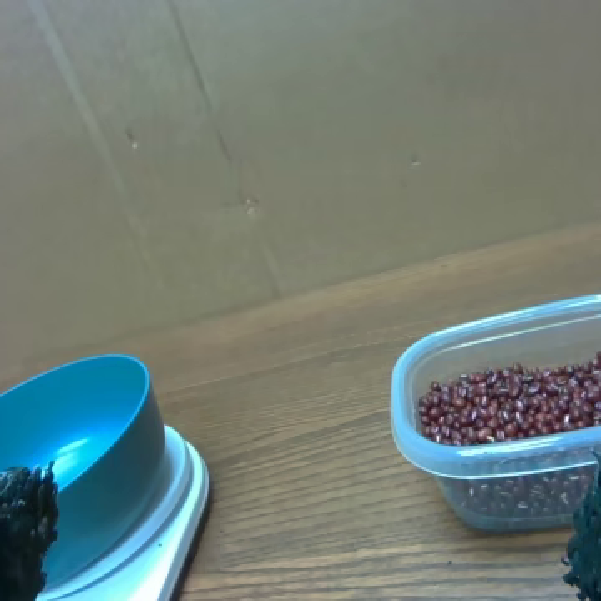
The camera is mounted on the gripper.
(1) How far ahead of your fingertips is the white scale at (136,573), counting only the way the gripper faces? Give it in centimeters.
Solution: Roughly 14.5 cm
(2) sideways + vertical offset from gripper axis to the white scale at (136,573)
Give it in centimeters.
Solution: Left by 10.9 cm; down by 20.3 cm
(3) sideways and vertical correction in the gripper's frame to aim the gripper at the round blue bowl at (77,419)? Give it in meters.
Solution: Left by 0.186 m; down by 0.180 m
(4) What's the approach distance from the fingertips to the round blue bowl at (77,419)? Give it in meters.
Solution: Roughly 0.258 m
